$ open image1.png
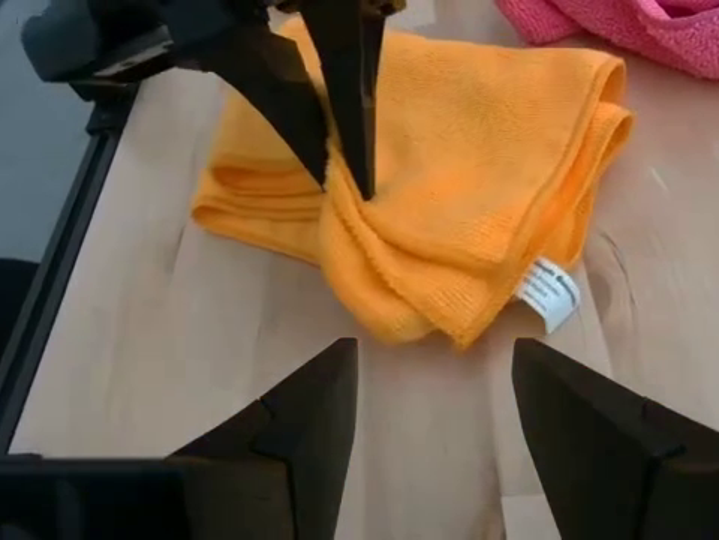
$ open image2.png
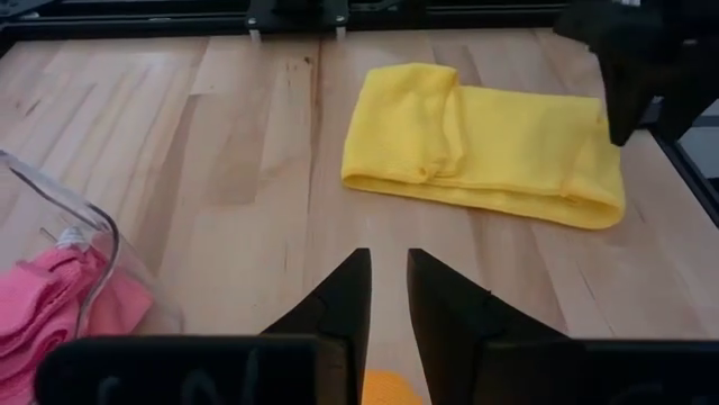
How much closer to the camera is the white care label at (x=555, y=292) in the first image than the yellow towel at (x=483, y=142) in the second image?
5.8 in
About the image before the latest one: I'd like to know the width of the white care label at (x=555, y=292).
0.9 in
